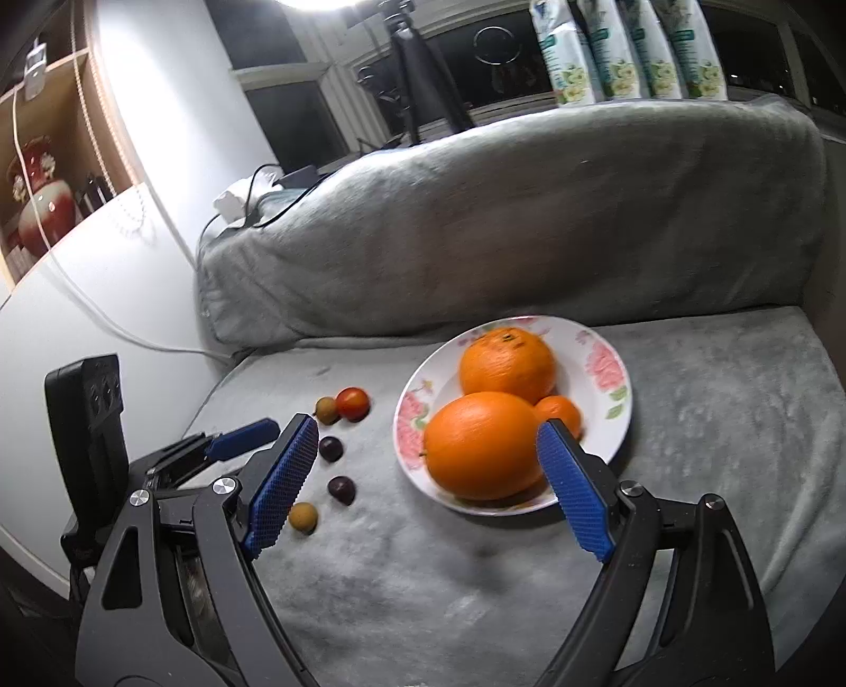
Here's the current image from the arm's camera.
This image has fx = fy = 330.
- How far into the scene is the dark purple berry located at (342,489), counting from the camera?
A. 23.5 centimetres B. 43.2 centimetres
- A
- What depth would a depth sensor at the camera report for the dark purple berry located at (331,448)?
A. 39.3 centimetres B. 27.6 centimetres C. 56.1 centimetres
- B
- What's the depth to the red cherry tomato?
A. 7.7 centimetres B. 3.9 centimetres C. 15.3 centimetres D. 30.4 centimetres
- D
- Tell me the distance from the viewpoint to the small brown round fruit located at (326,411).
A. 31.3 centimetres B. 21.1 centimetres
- A
